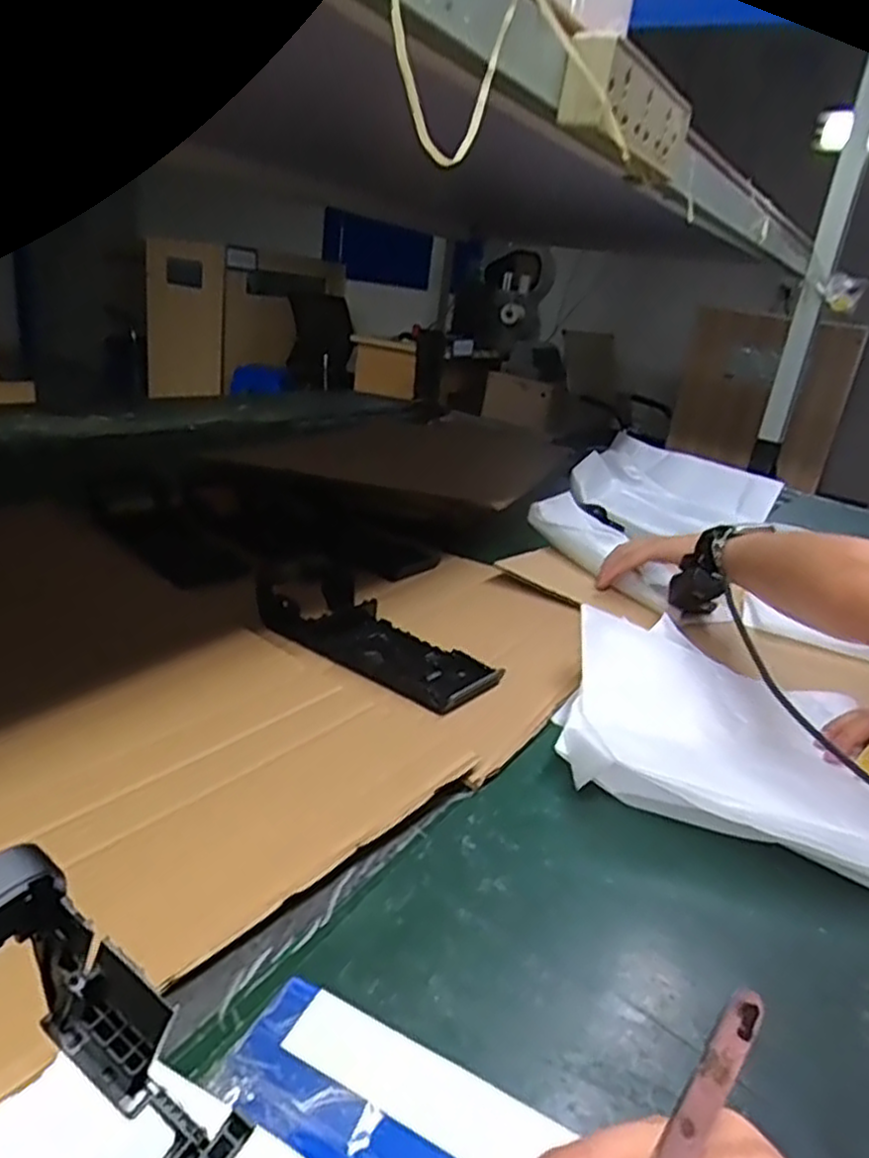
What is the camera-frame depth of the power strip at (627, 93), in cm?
50.0
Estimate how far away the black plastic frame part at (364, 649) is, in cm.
61.0
